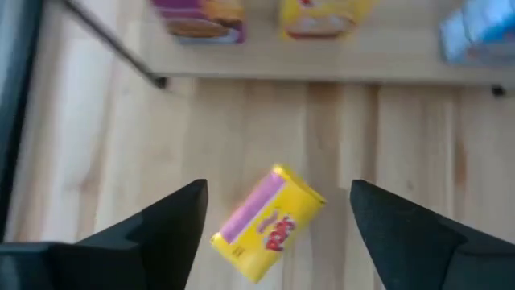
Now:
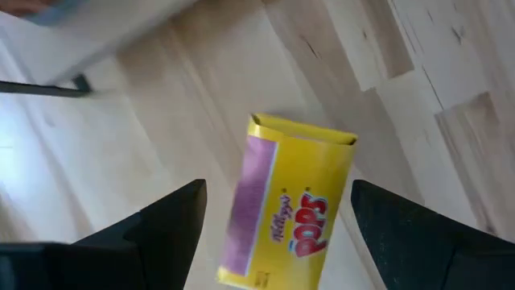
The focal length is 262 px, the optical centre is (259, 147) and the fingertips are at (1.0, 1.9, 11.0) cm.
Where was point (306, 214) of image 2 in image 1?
[281, 226]
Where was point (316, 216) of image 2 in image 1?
[286, 230]
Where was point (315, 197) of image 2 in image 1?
[290, 220]
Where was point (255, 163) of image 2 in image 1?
[269, 186]
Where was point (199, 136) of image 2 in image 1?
[219, 154]
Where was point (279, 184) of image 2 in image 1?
[276, 203]
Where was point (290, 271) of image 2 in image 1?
[255, 255]
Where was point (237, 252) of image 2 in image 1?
[232, 229]
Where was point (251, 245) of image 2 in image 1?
[243, 228]
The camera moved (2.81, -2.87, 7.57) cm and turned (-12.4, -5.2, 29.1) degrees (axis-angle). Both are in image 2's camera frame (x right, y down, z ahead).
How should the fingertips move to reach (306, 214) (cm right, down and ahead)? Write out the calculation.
In image 1: (281, 226)
Lens distortion: small
Without the rotation = (281, 226) rotated by (12.4, 5.2, -29.1) degrees = (324, 144)
Shift in y = 144 - 214 = -70 px
Pixels from centre = 144 - 147 = -3 px
Depth = (focal length * move down - pixels from centre * move ahead) / shift = (262 * (-2.87) - (-3) * 7.57) / (-70) = (-751.94 - (-22.71)) / (-70) = -729.23 / (-70) = 10.4 cm
Right of the camera = (x - centre x) * depth / focal length = (306 - 259) * 10.4 / 262 = 1.9 cm
Down from the camera = (y - centre y) * depth / focal length = (214 - 147) * 10.4 / 262 = 2.7 cm
Offset = (right, down, depth) - fingertips = (1.9, 2.7, 10.4) - (1.0, 1.9, 11.0) = (0.9, 0.8, -0.6) cm
Would closing now pinch that exact spot? yes
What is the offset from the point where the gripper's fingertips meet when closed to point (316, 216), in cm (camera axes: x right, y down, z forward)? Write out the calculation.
In image 1: (286, 230)
Lens distortion: small
Without the rotation = (286, 230) rotated by (12.4, 5.2, -29.1) degrees = (331, 145)
Shift in y = 145 - 216 = -71 px
Pixels from centre = 145 - 147 = -2 px
Depth = (focal length * move down - pixels from centre * move ahead) / shift = (262 * (-2.87) - (-2) * 7.57) / (-71) = (-751.94 - (-15.14)) / (-71) = -736.8 / (-71) = 10.4 cm
Right of the camera = (x - centre x) * depth / focal length = (316 - 259) * 10.4 / 262 = 2.3 cm
Down from the camera = (y - centre y) * depth / focal length = (216 - 147) * 10.4 / 262 = 2.7 cm
Offset = (right, down, depth) - fingertips = (2.3, 2.7, 10.4) - (1.0, 1.9, 11.0) = (1.3, 0.8, -0.6) cm
Would closing now pinch that exact spot? yes
